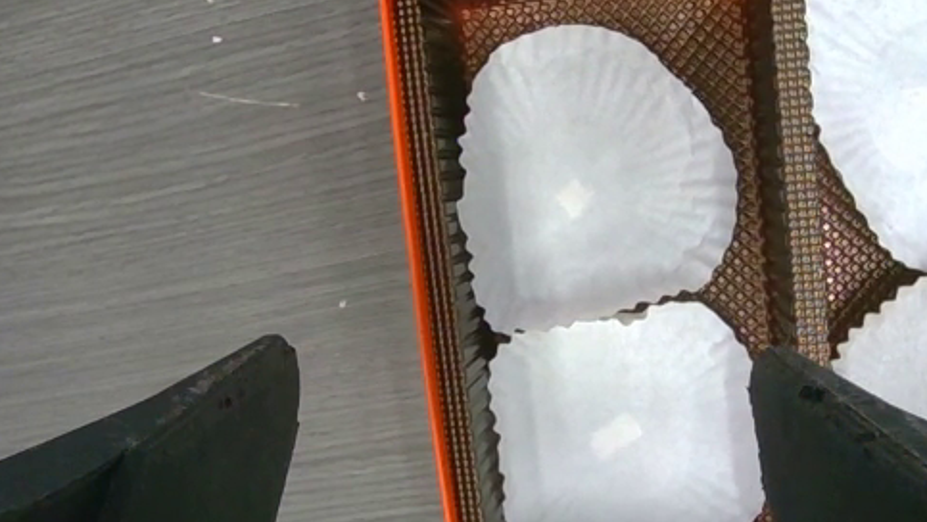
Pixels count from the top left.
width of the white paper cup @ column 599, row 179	81 millimetres
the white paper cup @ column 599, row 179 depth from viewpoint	270 millimetres
